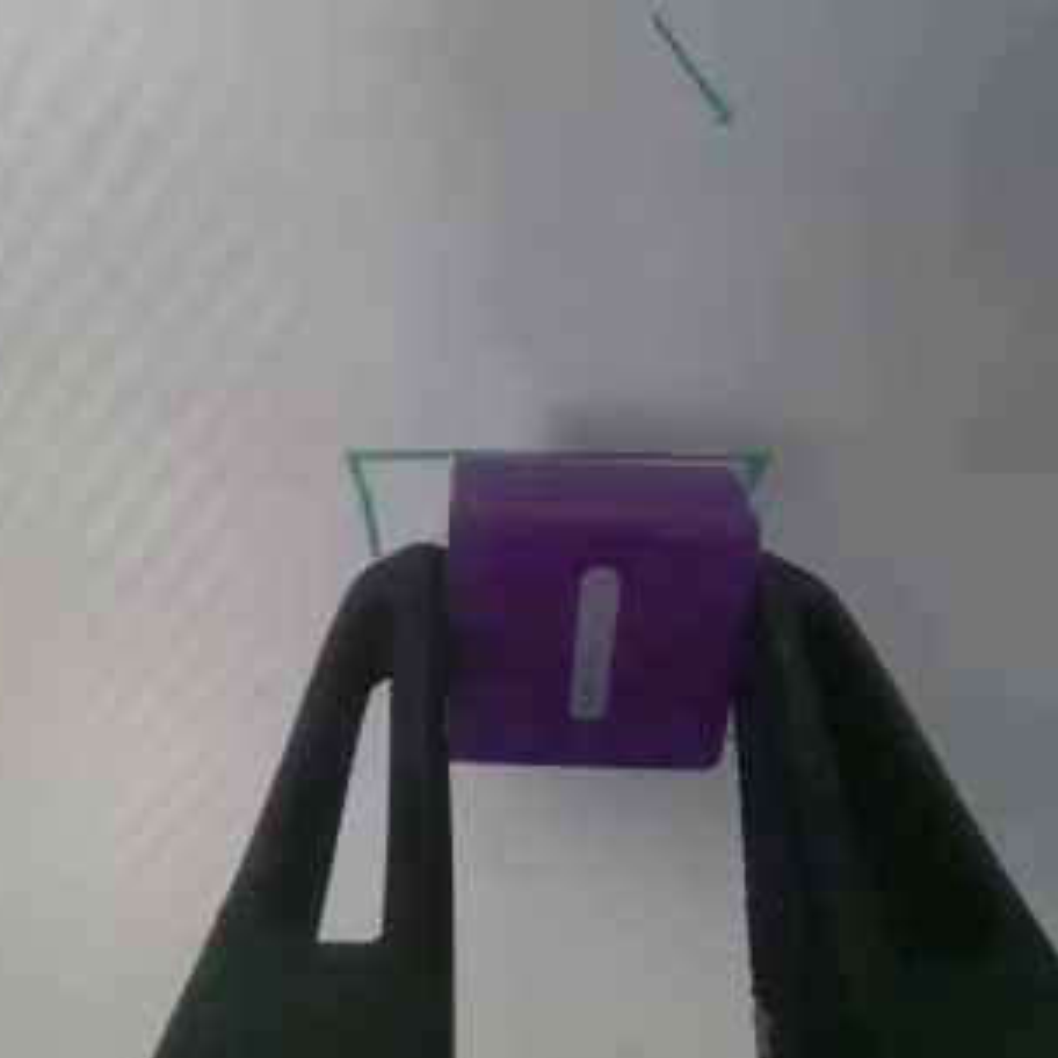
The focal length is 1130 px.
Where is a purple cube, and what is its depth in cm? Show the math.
Position in the image: (600, 544)
Opposite edges: (595, 762), (606, 463)
Size in the image = sqrt((606 - 595)**2 + (762 - 463)**2) = 299 px
True size ~ 3.2 cm
Depth = focal length * true size / size in the image = 1130 * 3.2 / 299 = 12.1 cm
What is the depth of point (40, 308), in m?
0.135
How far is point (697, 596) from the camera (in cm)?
11.4
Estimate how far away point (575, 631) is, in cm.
11.6
